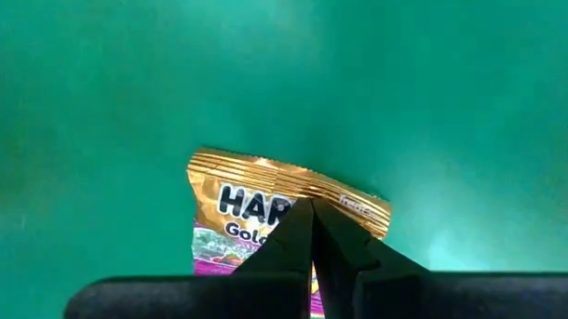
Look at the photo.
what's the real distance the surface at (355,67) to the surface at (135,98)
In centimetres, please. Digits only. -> 7.7
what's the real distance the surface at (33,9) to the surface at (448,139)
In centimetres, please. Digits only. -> 14.3
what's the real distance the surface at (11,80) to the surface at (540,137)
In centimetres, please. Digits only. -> 18.4
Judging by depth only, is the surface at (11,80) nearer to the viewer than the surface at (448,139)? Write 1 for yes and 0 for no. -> 0
